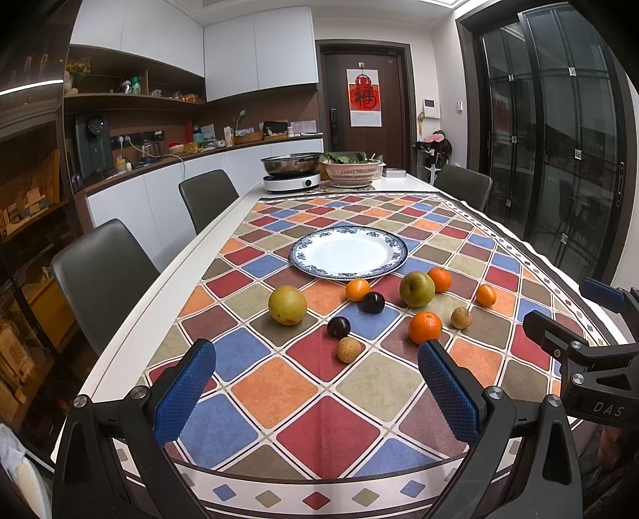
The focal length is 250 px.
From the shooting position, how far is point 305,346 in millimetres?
278

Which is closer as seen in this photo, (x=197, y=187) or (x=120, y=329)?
(x=120, y=329)

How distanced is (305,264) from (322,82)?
7.648 feet

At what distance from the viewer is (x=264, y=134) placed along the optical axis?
2.032 metres

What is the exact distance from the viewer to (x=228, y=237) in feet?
1.981

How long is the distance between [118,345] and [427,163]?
2591 millimetres

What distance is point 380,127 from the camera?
7.360 feet

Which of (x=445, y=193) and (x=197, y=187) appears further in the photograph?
(x=197, y=187)

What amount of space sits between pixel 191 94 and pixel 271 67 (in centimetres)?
81.9

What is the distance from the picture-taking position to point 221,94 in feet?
5.381

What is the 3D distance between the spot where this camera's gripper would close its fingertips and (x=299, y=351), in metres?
0.155

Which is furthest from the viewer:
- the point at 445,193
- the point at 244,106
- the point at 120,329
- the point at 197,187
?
the point at 244,106

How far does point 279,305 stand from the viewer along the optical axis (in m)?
0.291

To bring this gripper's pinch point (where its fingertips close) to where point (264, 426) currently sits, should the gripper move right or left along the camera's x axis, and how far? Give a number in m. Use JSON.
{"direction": "left", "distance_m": 0.048}

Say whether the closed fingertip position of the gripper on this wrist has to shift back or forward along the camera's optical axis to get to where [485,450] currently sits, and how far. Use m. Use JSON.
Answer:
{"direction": "back", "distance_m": 0.093}

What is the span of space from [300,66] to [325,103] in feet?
1.696

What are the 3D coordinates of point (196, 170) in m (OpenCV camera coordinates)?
(-0.824, -0.693, 1.435)

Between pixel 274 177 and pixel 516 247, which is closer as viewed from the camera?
pixel 516 247

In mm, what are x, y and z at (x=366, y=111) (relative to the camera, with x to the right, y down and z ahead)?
(524, -1684, 2160)

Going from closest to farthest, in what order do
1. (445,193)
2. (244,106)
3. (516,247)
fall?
(516,247) < (445,193) < (244,106)

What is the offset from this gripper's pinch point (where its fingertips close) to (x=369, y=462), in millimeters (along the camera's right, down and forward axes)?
(44, 123, 24)

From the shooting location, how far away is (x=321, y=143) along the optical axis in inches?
77.14

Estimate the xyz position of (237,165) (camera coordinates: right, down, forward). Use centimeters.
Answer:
(-71.6, -95.8, 199.2)

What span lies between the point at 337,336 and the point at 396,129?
105.60 inches

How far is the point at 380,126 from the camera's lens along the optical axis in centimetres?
224.0

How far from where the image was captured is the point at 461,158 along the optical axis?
5.870 feet

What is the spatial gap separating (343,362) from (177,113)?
248.2 cm
